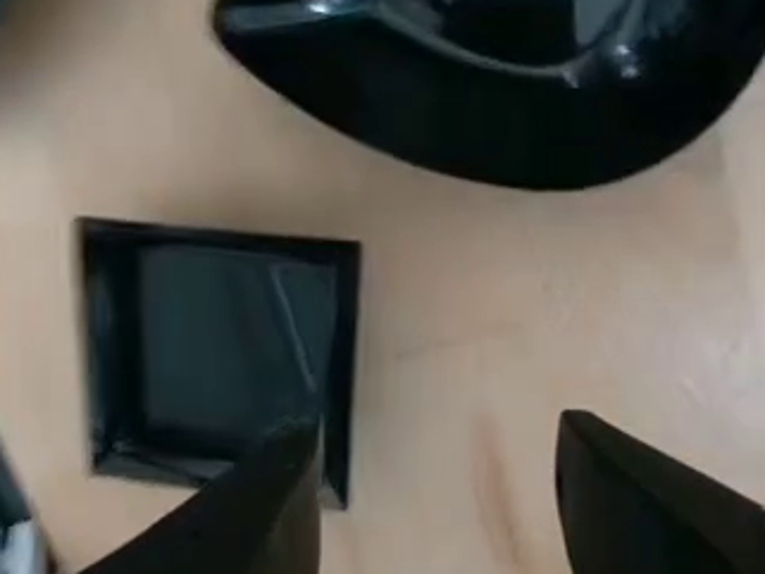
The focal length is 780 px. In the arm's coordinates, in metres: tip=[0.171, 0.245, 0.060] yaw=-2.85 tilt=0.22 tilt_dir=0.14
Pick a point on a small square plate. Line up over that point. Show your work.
Small square plate: pixel (218, 346)
Going straight down, the gripper lands at: (473, 305)
Offset right in the picture ~ -0.057 m
Offset up in the picture ~ -0.012 m
Picture right, in the arm's axes = (cos(yaw), sin(yaw)) = (cos(-2.85), sin(-2.85)) = (-0.958, -0.287)
Picture up, in the arm's axes = (-sin(yaw), cos(yaw)) = (0.287, -0.958)
Move = offset right * picture right + offset up * picture up = -0.057 * (-0.958, -0.287) + (-0.012) * (0.287, -0.958) = (0.051, 0.028) m
New position = tip + move = (0.171, 0.245) + (0.051, 0.028) = (0.222, 0.273) m
Distance to move = sqrt(0.051**2 + 0.028**2) = 0.058 m
Already lined up (within 0.02 m)? 0.058 >= 0.02, so no
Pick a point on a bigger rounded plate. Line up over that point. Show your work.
Bigger rounded plate: pixel (427, 113)
Going straight down, the gripper lands at: (473, 305)
Offset right in the picture ~ -0.008 m
Offset up in the picture ~ 0.042 m
Picture right, in the arm's axes = (cos(yaw), sin(yaw)) = (cos(-2.85), sin(-2.85)) = (-0.958, -0.287)
Picture up, in the arm's axes = (-sin(yaw), cos(yaw)) = (0.287, -0.958)
Move = offset right * picture right + offset up * picture up = -0.008 * (-0.958, -0.287) + 0.042 * (0.287, -0.958) = (0.020, -0.038) m
New position = tip + move = (0.171, 0.245) + (0.020, -0.038) = (0.191, 0.207) m
Distance to move = sqrt(0.020**2 + (-0.038)**2) = 0.043 m
Already lined up (within 0.02 m)? 0.043 >= 0.02, so no
